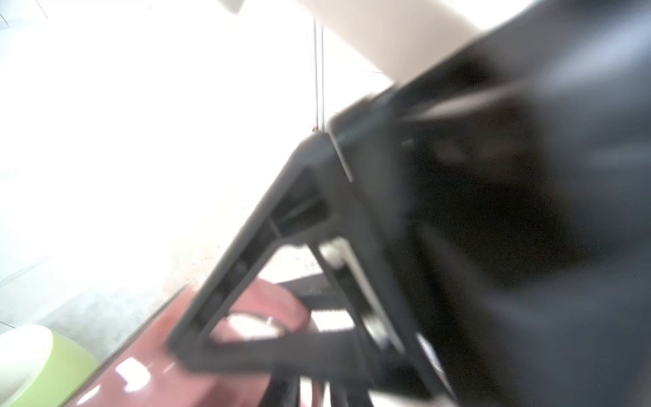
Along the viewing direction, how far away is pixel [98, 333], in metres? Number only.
0.345
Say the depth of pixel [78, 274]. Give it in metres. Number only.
0.405
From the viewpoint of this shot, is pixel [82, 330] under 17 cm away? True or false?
False.
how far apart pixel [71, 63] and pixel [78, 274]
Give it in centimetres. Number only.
31.9
